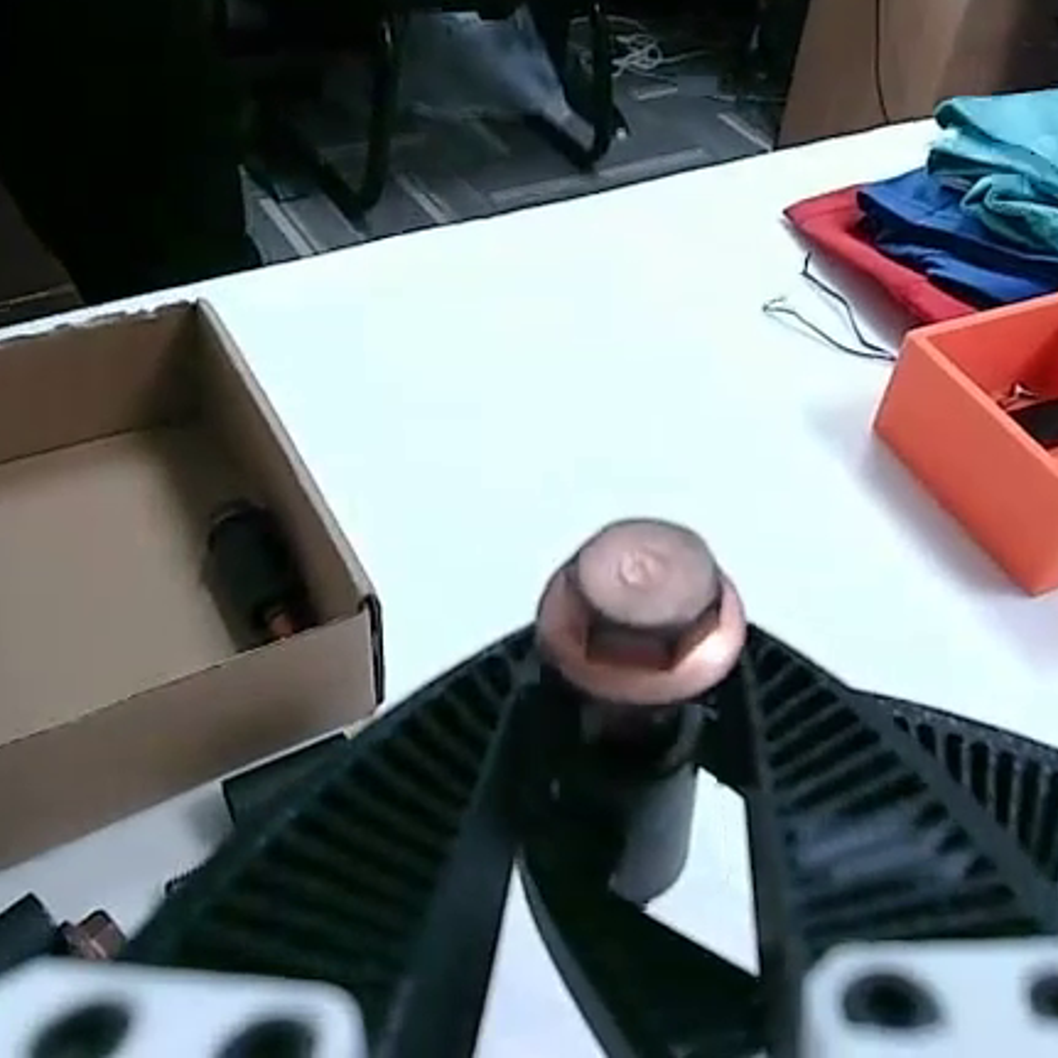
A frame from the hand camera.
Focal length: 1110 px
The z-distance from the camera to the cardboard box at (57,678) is 32.6cm.
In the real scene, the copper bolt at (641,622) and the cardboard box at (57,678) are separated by 27.3cm, point to point.
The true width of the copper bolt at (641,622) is 2.1cm.
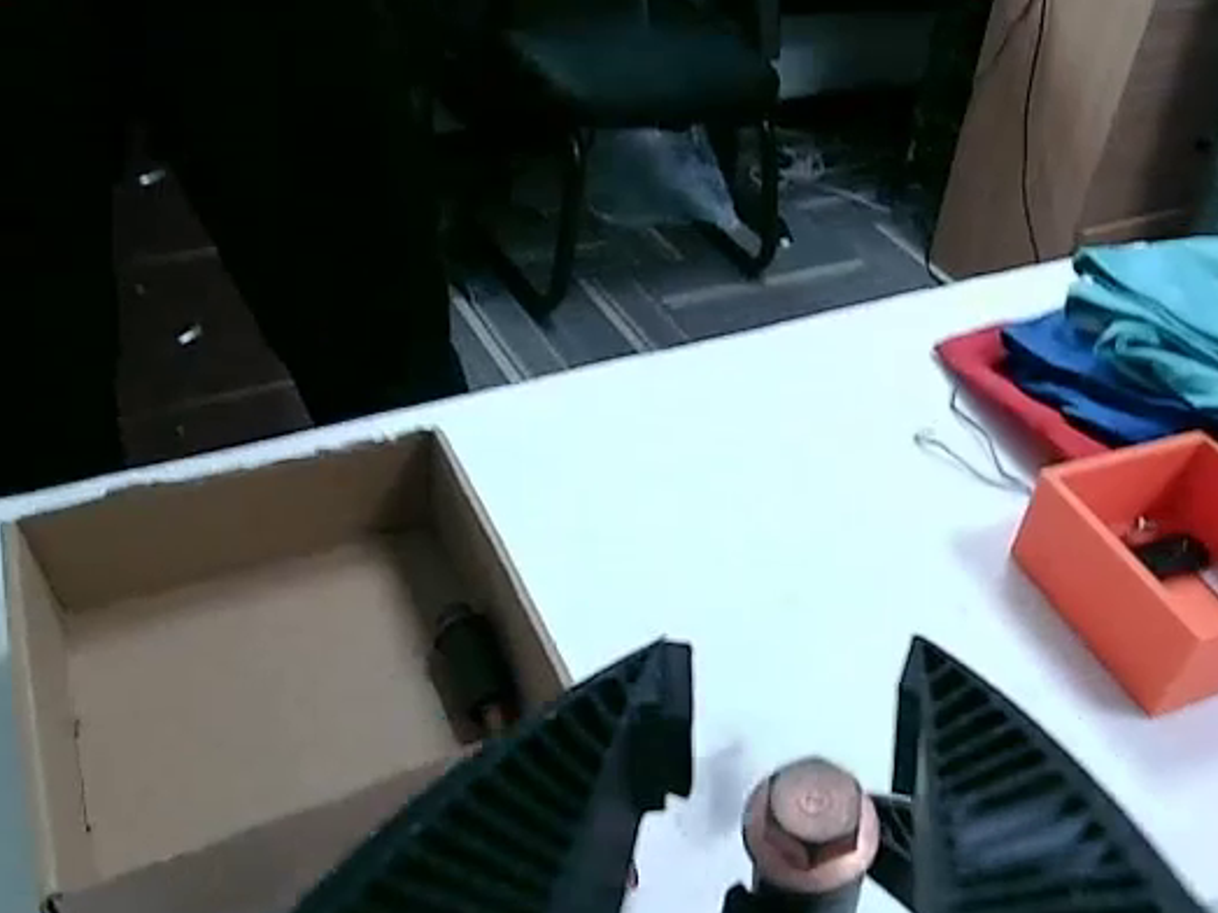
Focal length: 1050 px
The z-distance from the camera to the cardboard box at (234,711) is 37.5cm.
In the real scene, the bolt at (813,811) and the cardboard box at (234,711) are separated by 28.8cm, point to point.
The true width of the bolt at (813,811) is 1.5cm.
